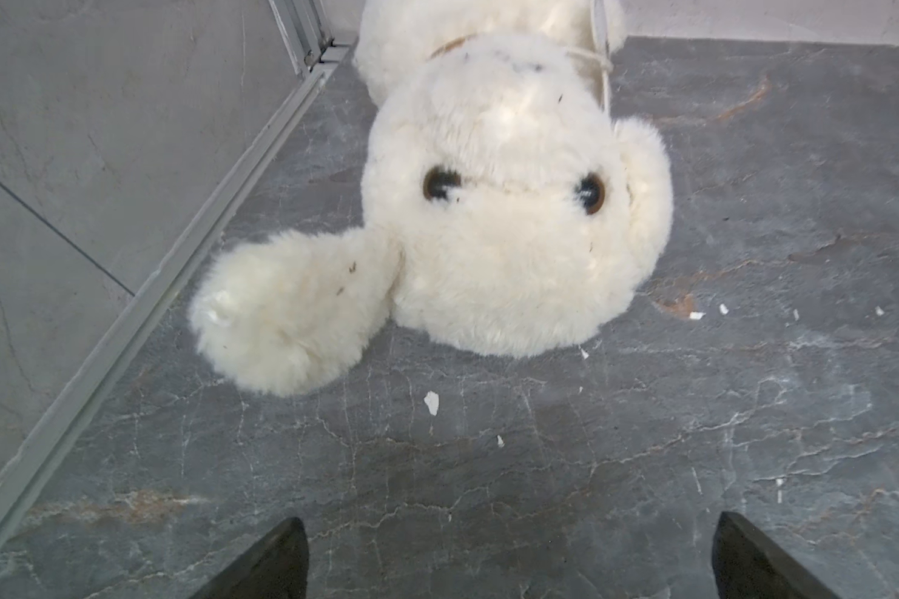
**aim check on the white plush bear near column 497, row 220, tolerance 29 mm
True or false?**
false

**The white plush bear near column 497, row 220 — how far ahead of the fingertips along the approach axis?**
75 mm

